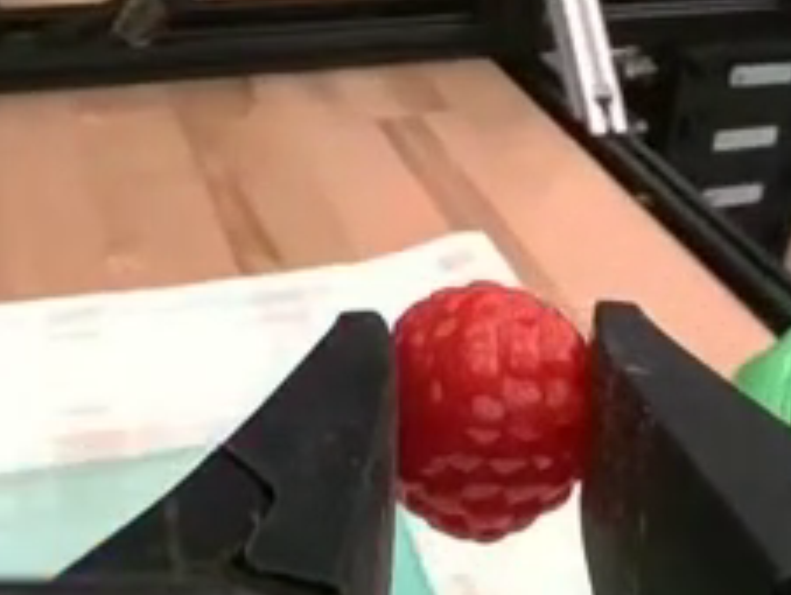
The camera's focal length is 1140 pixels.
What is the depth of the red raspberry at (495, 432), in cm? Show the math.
True span ≈ 2.2 cm
Edge pixels: (490, 281), (499, 540)
Apparent span = √((499 - 490)² + (540 - 281)²) = 259 px
Depth = focal length × true span / apparent span = 1140 × 2.2 / 259 = 9.7 cm
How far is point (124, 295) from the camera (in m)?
0.420
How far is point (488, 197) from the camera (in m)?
0.512
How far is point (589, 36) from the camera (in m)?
0.586
